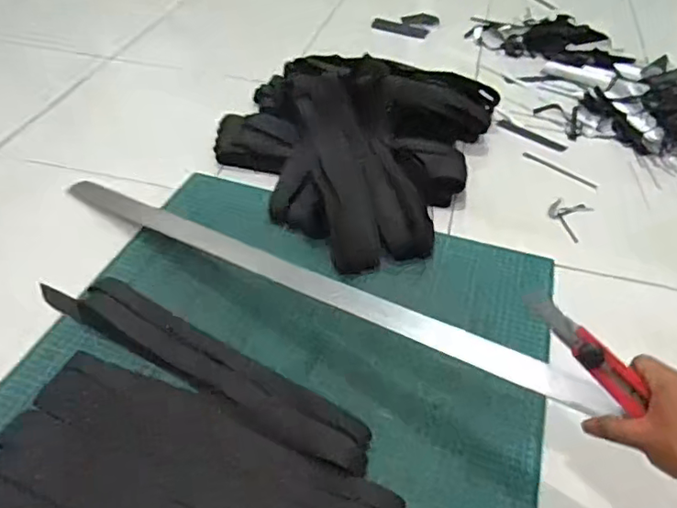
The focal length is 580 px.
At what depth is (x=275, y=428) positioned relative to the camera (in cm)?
62.6

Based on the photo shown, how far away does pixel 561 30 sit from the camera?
135.4cm

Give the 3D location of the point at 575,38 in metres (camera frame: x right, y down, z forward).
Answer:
(0.552, -0.501, 1.339)

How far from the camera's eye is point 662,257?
87.6 centimetres

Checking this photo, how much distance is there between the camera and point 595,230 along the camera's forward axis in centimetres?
90.9

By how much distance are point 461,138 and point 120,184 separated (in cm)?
59.5

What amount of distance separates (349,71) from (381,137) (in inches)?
5.91

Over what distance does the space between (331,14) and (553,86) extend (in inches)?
23.11

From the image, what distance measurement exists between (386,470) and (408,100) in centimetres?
62.6

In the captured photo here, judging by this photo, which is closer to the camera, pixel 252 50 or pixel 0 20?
pixel 252 50

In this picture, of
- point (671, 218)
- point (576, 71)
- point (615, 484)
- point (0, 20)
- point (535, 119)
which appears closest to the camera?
point (615, 484)

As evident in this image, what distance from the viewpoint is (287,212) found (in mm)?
880

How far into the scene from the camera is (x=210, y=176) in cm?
96.2

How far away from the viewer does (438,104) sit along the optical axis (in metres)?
1.014

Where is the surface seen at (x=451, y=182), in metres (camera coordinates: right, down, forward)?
(0.185, -0.118, 0.941)

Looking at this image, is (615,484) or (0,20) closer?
(615,484)

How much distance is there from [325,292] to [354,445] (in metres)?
0.186

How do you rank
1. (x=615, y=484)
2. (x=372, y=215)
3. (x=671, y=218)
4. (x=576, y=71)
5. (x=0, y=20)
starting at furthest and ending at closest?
1. (x=0, y=20)
2. (x=576, y=71)
3. (x=671, y=218)
4. (x=372, y=215)
5. (x=615, y=484)

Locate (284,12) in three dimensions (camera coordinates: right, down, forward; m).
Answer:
(-0.143, -0.642, 1.528)

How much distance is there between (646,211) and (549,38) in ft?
1.938

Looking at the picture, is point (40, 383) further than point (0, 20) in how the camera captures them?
No

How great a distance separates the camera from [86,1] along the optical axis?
1.573 metres

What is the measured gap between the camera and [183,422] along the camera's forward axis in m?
0.626
